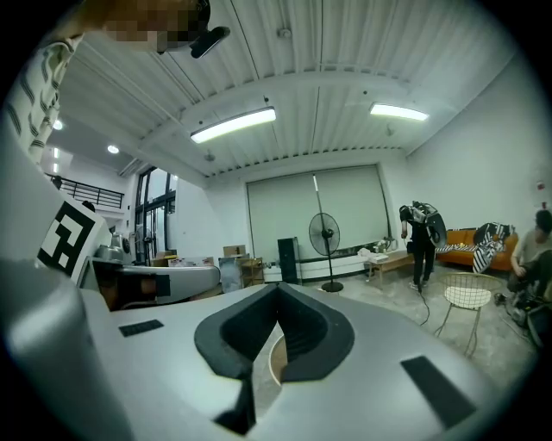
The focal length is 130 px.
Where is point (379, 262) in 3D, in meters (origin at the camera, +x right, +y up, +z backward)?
(1.599, -0.662, -1.638)

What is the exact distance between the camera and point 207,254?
302.3 cm

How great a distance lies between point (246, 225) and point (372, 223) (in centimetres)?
296.0

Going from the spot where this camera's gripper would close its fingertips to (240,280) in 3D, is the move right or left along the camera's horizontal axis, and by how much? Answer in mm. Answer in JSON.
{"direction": "left", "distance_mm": 663}

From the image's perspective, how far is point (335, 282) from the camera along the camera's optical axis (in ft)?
7.266

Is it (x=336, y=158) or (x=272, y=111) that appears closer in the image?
(x=272, y=111)

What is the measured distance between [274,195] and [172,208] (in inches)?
144.35

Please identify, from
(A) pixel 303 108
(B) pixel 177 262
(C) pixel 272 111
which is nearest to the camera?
(C) pixel 272 111

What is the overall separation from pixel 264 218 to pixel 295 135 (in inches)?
74.65

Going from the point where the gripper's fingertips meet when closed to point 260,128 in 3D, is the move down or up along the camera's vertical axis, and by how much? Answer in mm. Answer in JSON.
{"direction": "up", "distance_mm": 1537}

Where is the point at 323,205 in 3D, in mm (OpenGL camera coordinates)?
(1090, 328, -2872)

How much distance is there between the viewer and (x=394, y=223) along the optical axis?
7.804 feet

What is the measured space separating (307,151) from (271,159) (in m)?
0.840

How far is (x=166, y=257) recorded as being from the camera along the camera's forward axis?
2943mm

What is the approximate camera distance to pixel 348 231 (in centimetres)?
272.1

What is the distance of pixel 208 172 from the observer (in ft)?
9.545

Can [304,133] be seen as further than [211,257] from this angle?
No

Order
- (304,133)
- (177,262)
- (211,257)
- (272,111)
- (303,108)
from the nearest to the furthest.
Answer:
(272,111)
(303,108)
(304,133)
(177,262)
(211,257)

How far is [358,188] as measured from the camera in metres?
2.762

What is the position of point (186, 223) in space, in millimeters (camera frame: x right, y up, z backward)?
(-2522, -110, -3206)

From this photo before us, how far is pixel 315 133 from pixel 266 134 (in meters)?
0.884

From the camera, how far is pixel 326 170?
2937 mm

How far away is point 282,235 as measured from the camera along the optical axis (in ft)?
9.717

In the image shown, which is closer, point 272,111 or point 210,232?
point 272,111

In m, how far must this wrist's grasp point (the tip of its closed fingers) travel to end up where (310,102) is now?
2.178

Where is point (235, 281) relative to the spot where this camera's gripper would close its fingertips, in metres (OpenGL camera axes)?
(-0.772, -1.129, -2.172)

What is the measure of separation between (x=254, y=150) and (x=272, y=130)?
627mm
